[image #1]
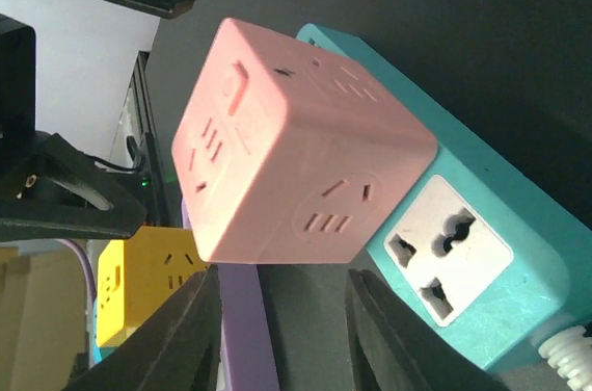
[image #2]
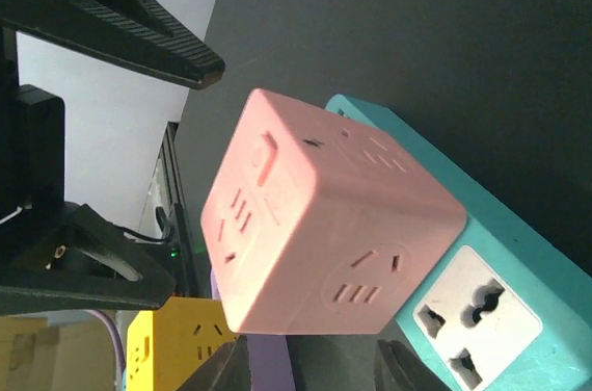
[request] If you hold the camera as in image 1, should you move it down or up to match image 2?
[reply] up
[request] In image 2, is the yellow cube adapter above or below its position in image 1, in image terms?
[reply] below
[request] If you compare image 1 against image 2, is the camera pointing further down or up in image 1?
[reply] down
